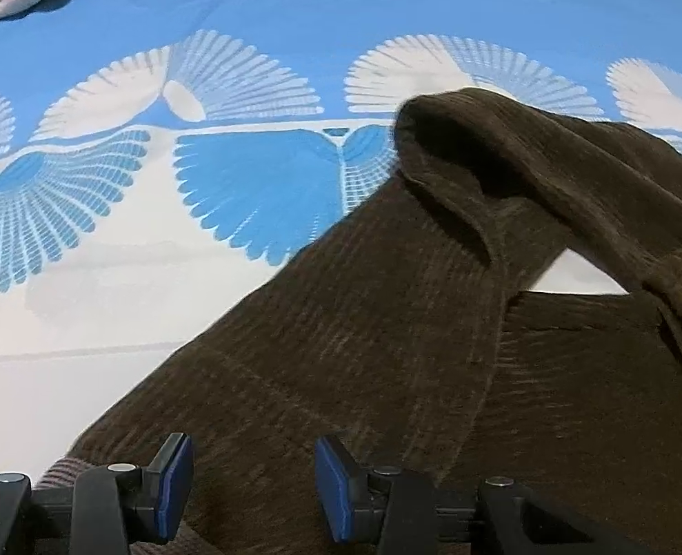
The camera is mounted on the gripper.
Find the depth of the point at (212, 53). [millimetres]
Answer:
About 496 mm.
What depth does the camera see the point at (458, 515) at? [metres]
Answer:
About 0.093 m.
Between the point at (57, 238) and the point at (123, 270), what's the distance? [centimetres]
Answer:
About 7.0 cm.
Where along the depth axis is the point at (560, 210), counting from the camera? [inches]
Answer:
About 13.7 in.
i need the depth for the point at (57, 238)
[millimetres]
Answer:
About 351 mm.
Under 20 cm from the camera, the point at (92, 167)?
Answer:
Nope.
